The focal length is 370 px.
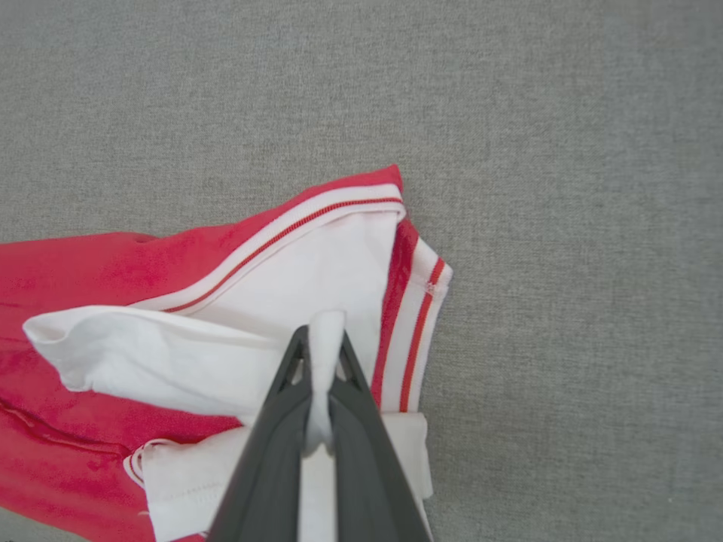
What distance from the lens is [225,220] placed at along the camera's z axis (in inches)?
6.71

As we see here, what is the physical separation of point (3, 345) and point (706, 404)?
1.014ft

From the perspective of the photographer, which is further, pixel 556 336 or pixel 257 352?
pixel 556 336

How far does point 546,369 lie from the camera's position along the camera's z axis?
0.149 m

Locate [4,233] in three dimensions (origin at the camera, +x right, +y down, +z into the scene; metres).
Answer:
(-0.205, -0.021, 0.185)

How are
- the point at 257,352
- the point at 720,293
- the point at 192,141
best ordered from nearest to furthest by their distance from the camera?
the point at 257,352 → the point at 720,293 → the point at 192,141

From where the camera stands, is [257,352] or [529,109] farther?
[529,109]

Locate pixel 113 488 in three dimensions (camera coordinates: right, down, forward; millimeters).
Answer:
(-116, 103, 159)

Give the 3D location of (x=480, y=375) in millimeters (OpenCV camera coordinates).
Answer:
(45, 40, 151)

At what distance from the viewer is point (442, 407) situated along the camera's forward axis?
15.1 cm

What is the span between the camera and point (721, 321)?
146mm

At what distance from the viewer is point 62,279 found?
16.4cm

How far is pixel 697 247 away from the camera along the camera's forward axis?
151mm

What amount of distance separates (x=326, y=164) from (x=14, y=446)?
0.214 meters

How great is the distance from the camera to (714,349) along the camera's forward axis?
0.474 feet

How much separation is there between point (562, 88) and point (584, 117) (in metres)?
0.016

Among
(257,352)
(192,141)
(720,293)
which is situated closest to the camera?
(257,352)

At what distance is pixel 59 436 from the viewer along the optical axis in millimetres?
168

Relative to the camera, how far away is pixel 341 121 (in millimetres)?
172

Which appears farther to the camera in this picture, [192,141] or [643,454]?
[192,141]

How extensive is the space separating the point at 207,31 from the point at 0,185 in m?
0.153

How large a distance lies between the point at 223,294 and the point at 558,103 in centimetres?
16.1

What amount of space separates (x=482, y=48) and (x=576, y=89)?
1.73 inches
